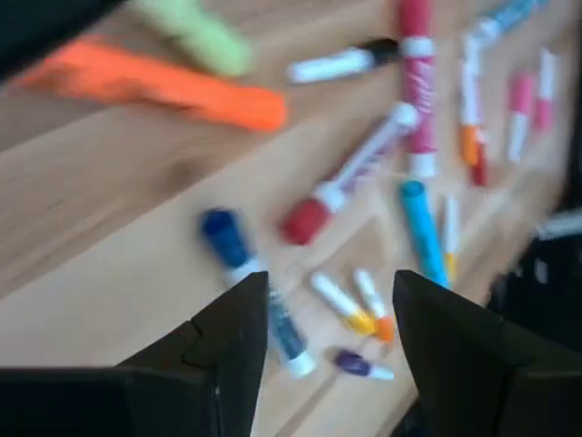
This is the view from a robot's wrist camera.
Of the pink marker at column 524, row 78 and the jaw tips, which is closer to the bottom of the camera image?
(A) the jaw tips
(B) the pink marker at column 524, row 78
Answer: (A)
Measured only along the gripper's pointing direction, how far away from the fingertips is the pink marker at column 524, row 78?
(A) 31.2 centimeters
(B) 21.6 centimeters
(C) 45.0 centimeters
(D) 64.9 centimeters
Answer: (A)
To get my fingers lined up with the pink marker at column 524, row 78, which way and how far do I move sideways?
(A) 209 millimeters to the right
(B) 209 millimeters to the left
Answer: (A)
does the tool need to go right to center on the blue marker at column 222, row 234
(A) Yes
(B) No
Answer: (B)
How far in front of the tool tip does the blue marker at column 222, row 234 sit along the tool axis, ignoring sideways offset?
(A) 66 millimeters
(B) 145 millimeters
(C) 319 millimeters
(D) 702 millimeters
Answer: (A)
